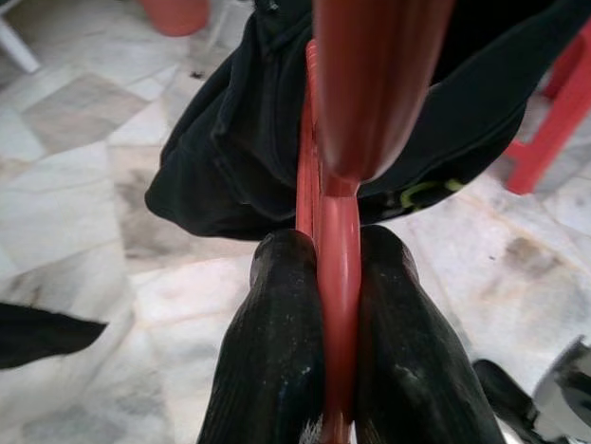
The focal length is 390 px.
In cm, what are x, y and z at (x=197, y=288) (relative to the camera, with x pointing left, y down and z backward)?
(19.8, 13.6, -77.6)

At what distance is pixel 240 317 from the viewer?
6.6 cm

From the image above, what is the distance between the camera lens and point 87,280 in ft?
2.595

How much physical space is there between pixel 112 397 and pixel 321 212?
0.768 meters

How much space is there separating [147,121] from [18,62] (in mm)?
378

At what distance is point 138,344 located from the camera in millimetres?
729

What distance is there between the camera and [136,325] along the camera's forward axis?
2.446 ft

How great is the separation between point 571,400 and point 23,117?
3.951 feet

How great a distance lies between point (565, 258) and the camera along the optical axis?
793mm

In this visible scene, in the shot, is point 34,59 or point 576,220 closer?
point 576,220

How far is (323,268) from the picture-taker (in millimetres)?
70

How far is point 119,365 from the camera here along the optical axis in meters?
0.712

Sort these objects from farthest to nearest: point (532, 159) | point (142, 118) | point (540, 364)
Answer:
1. point (142, 118)
2. point (532, 159)
3. point (540, 364)

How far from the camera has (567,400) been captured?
39.0cm

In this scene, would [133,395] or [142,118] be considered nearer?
[133,395]

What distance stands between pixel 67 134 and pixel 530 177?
1.084 meters

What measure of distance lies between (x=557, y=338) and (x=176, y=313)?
0.724 meters

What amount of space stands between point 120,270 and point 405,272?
828 millimetres

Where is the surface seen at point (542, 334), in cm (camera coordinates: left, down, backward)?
(-46.3, 21.1, -70.9)

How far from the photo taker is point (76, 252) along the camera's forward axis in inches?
32.12

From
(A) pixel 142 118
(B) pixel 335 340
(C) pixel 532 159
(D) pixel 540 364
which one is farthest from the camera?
(A) pixel 142 118

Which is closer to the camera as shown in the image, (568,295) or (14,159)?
(568,295)

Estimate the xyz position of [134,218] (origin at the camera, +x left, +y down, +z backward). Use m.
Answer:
(0.356, -0.007, -0.844)
